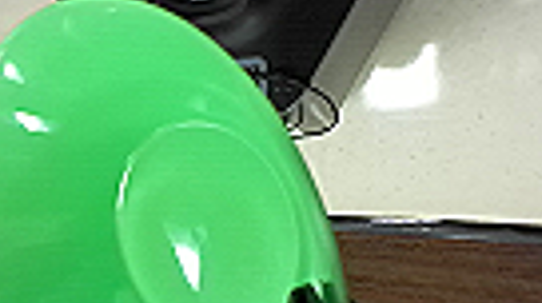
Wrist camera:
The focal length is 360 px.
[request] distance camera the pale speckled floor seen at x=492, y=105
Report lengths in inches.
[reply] The pale speckled floor seen at x=492, y=105 lies at roughly 25.9 inches from the camera.
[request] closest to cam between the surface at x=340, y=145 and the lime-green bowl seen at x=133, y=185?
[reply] Of the surface at x=340, y=145 and the lime-green bowl seen at x=133, y=185, the one in front from the camera's view is the lime-green bowl seen at x=133, y=185.
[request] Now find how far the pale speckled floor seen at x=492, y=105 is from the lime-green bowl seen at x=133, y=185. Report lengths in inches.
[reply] Taking depth into account, the lime-green bowl seen at x=133, y=185 and the pale speckled floor seen at x=492, y=105 are 26.7 inches apart.
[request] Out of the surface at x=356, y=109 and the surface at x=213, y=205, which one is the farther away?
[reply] In this photo, of the surface at x=356, y=109 and the surface at x=213, y=205, the more distant one is the surface at x=356, y=109.
